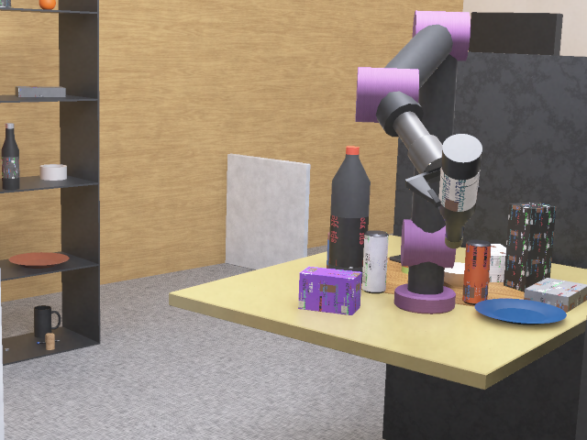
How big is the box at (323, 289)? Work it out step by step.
Actual size ≈ 12.4 cm
Opposite edges: (299, 287), (360, 294)
Size in pixels = √((360 - 299)² + (294 - 287)²) = 61 px
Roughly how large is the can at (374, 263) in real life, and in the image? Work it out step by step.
Actual size ≈ 13.9 cm
Opposite edges: (373, 292), (376, 230)
Size in pixels = √((376 - 373)² + (292 - 230)²) = 62 px
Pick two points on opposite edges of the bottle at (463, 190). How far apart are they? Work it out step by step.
Actual size ≈ 6.0 cm
Opposite edges: (439, 189), (477, 192)
Size in pixels = √((477 - 439)² + (192 - 189)²) = 38 px
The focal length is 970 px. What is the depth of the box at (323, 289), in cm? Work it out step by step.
Depth = focal length × actual size / size in pixels = 970 × 12.4 / 61 = 197.2 cm
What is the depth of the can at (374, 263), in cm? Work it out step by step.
Depth = focal length × actual size / size in pixels = 970 × 13.9 / 62 = 217.5 cm
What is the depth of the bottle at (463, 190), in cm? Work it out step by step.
Depth = focal length × actual size / size in pixels = 970 × 6.0 / 38 = 153.2 cm
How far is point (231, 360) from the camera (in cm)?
360.9
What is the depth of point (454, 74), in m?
1.942
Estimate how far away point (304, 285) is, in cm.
198.8
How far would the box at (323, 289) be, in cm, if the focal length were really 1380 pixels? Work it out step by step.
Depth = focal length × actual size / size in pixels = 1380 × 12.4 / 61 = 280.5 cm
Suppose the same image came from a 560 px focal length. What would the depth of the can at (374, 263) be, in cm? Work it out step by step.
Depth = focal length × actual size / size in pixels = 560 × 13.9 / 62 = 125.5 cm
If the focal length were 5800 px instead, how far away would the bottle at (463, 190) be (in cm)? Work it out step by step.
Depth = focal length × actual size / size in pixels = 5800 × 6.0 / 38 = 915.8 cm
